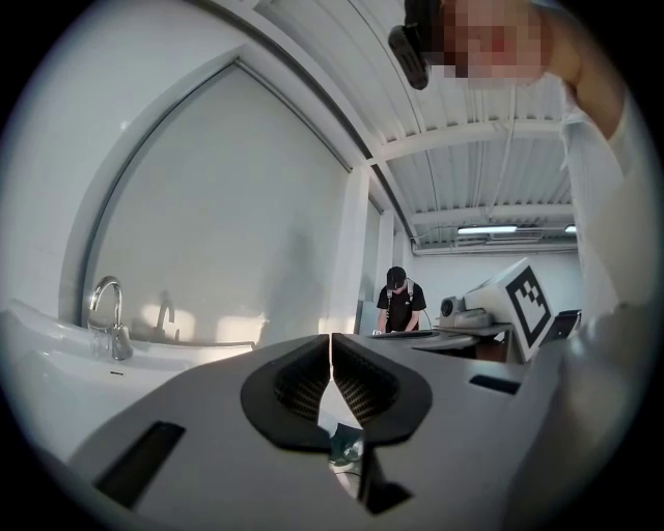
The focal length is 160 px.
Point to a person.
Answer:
[402, 302]

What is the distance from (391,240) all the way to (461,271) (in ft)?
8.32

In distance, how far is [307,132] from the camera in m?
1.09

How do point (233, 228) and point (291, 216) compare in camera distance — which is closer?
point (233, 228)

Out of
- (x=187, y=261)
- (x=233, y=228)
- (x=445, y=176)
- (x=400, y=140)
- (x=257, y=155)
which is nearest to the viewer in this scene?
(x=187, y=261)

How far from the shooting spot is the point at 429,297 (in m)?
3.32

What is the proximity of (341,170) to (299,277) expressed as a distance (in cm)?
120.9

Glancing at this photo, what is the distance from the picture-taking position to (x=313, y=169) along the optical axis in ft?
3.79

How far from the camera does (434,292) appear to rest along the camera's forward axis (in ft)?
10.83

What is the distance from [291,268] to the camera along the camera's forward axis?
97.7 cm

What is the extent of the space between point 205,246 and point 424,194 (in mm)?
2751

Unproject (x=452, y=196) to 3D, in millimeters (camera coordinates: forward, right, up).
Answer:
(1977, 1921, 1061)

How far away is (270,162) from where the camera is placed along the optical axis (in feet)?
2.74

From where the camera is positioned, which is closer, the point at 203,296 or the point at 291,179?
the point at 203,296

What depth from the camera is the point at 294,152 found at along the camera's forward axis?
98.3cm

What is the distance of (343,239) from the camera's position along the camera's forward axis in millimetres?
1412

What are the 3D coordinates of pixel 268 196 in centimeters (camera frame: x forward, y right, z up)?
(83.7, -36.4, 39.4)

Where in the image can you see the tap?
(121,343)

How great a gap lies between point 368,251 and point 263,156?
1547mm
